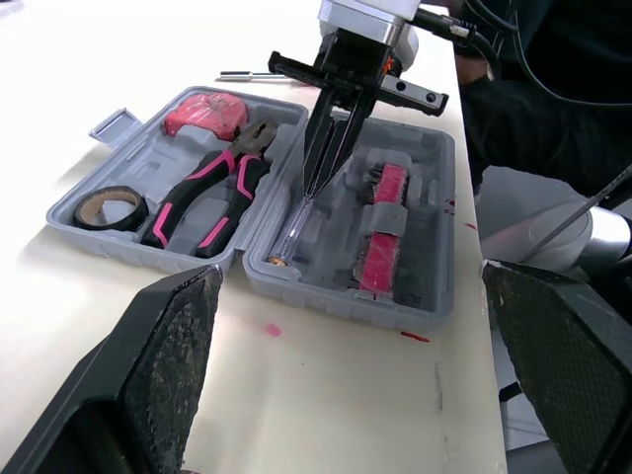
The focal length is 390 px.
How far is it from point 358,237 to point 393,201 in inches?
1.47

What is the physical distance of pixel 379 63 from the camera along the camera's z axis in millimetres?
217

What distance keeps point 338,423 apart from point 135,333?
145mm

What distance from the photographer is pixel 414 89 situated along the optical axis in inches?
8.85

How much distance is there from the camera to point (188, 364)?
76 millimetres

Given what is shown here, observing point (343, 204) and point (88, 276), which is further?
point (343, 204)

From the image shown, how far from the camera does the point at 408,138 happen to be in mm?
331

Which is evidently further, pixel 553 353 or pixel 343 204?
pixel 343 204

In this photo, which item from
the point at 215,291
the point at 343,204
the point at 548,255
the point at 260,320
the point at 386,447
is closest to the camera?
the point at 215,291

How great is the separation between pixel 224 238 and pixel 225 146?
0.107 metres

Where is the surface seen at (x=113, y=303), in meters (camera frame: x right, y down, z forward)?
(-0.116, 0.036, 0.215)

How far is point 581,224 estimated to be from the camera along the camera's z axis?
36.5 centimetres

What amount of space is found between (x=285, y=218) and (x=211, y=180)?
2.45 inches

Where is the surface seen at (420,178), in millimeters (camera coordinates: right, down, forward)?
(77, -47, 300)

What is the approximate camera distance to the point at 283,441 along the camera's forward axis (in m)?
0.176

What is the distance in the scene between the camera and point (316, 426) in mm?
181

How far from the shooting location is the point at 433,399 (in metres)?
0.195

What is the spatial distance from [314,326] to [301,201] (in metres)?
0.090

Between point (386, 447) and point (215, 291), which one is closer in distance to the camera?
point (215, 291)

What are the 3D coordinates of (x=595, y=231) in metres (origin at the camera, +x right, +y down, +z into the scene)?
(0.256, -0.007, 0.359)

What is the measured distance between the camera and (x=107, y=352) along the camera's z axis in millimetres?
60

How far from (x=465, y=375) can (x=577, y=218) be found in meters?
0.248

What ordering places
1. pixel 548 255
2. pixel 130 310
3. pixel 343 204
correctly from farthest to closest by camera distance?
1. pixel 548 255
2. pixel 343 204
3. pixel 130 310
